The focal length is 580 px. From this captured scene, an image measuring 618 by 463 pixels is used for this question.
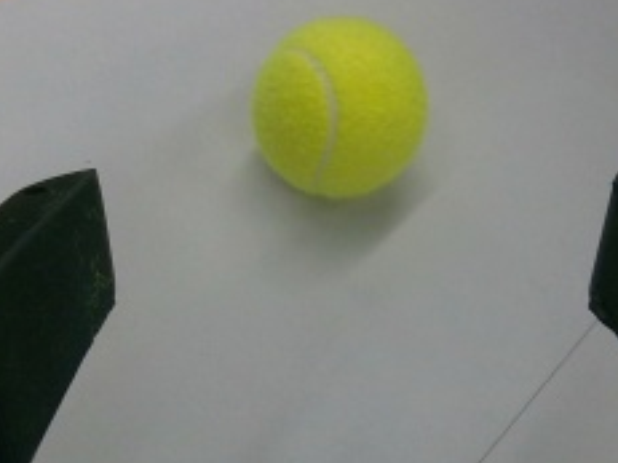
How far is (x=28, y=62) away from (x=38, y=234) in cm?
21.8

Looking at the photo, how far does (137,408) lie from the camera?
18.6 cm

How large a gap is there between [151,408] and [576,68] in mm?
262

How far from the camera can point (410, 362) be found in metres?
0.20

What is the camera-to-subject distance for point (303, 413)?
0.626 ft

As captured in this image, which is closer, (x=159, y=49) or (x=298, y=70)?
(x=298, y=70)

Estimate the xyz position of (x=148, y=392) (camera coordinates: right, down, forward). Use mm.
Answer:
(-53, 53, 189)

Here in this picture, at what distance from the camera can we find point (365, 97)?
194 mm

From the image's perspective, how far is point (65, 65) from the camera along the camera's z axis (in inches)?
10.39

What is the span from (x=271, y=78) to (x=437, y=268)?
0.10 m

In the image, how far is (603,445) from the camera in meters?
0.20

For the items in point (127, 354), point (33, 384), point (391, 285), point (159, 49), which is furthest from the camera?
point (159, 49)

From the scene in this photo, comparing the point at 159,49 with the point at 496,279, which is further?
the point at 159,49

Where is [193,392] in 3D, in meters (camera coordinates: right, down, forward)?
(-0.038, 0.053, 0.191)

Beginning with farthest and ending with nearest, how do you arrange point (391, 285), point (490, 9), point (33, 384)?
point (490, 9), point (391, 285), point (33, 384)

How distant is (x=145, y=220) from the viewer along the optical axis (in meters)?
0.22

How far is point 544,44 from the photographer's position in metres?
0.31

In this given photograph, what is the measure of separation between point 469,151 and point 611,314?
174mm

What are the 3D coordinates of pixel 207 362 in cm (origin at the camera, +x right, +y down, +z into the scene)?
(-3.4, 4.5, 19.7)

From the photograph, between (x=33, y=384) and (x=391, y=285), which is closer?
(x=33, y=384)

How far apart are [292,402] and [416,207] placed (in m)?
0.10

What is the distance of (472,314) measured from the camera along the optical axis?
217 mm

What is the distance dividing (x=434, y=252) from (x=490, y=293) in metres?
0.03
